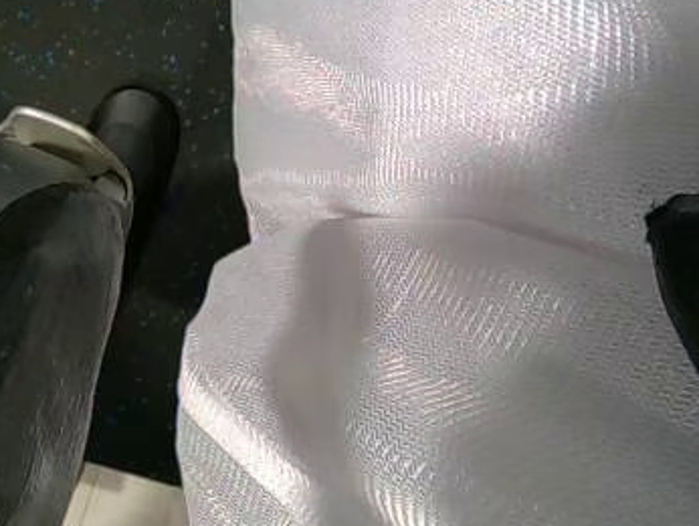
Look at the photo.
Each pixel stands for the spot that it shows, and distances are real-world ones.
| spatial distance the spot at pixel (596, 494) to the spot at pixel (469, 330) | 4 cm |
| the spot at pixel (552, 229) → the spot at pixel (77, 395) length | 8 cm |
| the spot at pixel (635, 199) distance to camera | 11 cm |
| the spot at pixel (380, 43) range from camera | 16 cm |
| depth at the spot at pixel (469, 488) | 11 cm |
